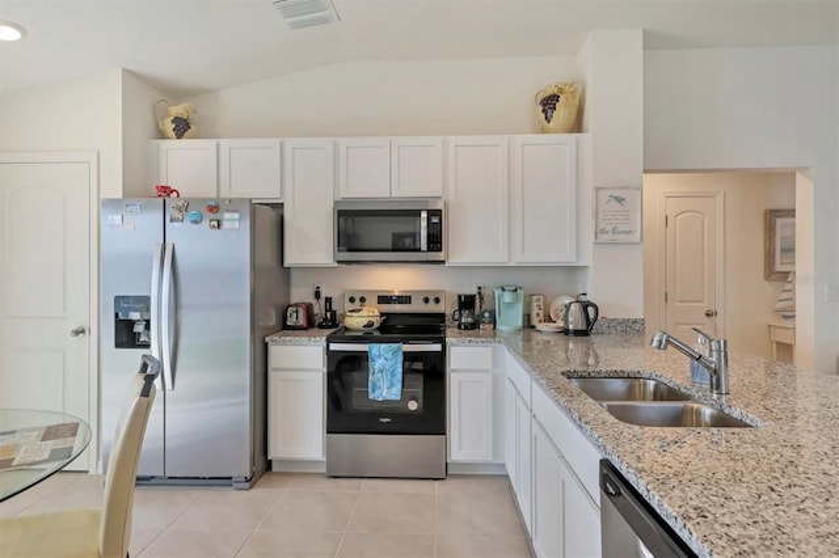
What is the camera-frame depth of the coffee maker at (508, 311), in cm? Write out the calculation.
Opposite edges: (508, 285), (510, 331)
Real size parallel to the image plane ~ 32.2 cm
Size in the image = sqrt((510 - 508)**2 + (331 - 285)**2) = 46 px
Focal length ~ 440 px
Depth = focal length * real size / size in the image = 440 * 32.2 / 46 = 308.0 cm
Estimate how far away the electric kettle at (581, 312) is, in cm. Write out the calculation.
Opposite edges: (581, 293), (581, 335)
Real size parallel to the image plane ~ 26.8 cm
Size in the image = 335 - 293 = 42 px
Depth = focal length * real size / size in the image = 440 * 26.8 / 42 = 280.8 cm
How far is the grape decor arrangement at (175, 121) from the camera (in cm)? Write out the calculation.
Opposite edges: (154, 112), (195, 112)
Real size parallel to the image plane ~ 29.1 cm
Size in the image = 195 - 154 = 41 px
Depth = focal length * real size / size in the image = 440 * 29.1 / 41 = 312.3 cm
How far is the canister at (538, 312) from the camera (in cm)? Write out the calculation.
Opposite edges: (535, 294), (535, 326)
Real size parallel to the image plane ~ 23.5 cm
Size in the image = 326 - 294 = 32 px
Depth = focal length * real size / size in the image = 440 * 23.5 / 32 = 323.1 cm
